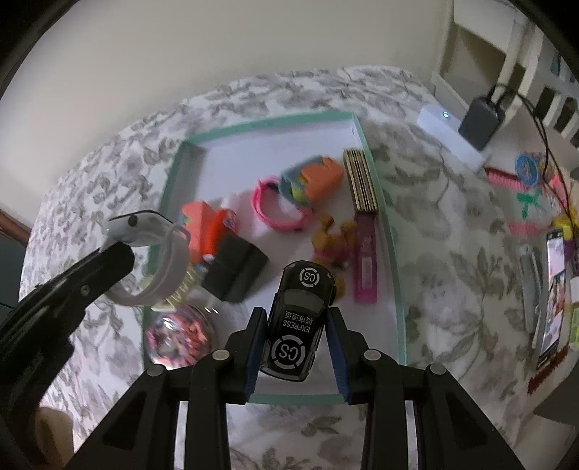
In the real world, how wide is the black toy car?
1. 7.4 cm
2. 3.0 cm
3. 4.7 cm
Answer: 2
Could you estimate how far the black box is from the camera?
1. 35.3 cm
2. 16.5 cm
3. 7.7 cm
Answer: 2
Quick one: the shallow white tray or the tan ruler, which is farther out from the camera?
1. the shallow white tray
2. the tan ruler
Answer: 2
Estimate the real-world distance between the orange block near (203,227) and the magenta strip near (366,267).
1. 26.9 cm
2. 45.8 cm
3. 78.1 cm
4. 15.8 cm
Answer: 4
